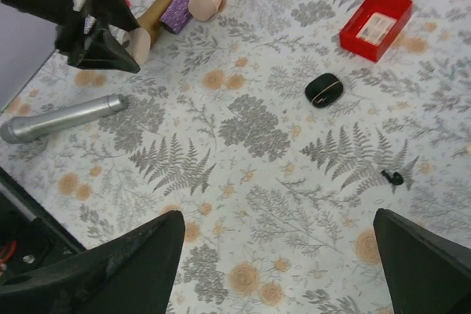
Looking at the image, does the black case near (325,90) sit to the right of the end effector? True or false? True
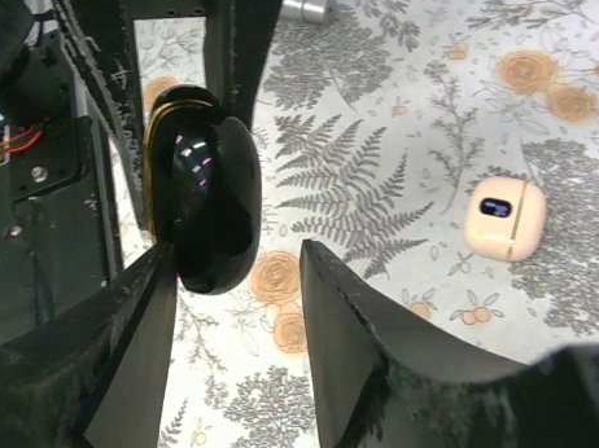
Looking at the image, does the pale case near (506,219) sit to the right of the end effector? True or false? True
